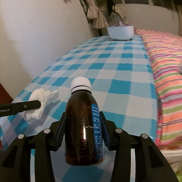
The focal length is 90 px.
- Tell me how wide the brown medicine bottle at x=83, y=130 is. I need it in cm. Reply in plain English.
- Edge to edge, the brown medicine bottle at x=83, y=130 spans 3.8 centimetres.
- Which is closest to the camera between the brown medicine bottle at x=83, y=130 and the white bin at x=121, y=31? Reply in plain English.
- Looking at the brown medicine bottle at x=83, y=130 and the white bin at x=121, y=31, what sits nearer the lens is the brown medicine bottle.
- what is distance of the tissue at x=43, y=100 to the camera
I need it in cm. Reply in plain English.
- The tissue at x=43, y=100 is at a depth of 19.2 centimetres.
